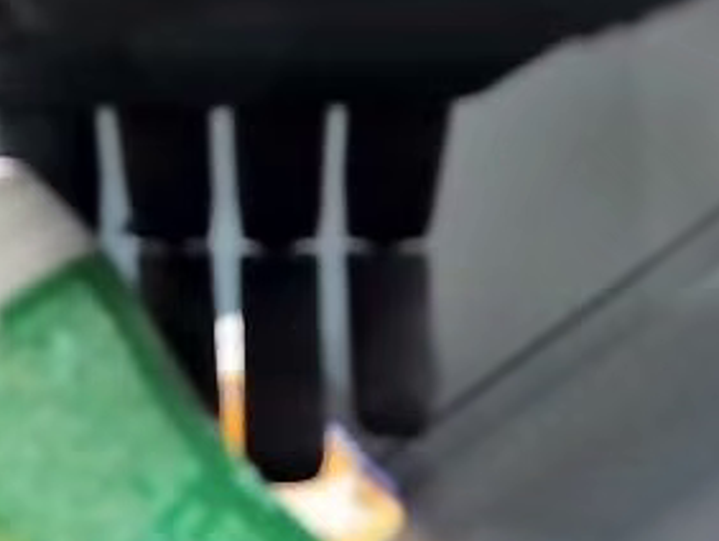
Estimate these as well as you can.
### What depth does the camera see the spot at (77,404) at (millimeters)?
85 millimetres

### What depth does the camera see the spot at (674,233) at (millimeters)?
315 millimetres

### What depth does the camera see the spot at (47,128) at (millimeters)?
96 millimetres

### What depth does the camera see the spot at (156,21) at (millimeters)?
57 millimetres

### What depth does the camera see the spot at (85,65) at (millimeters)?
70 millimetres

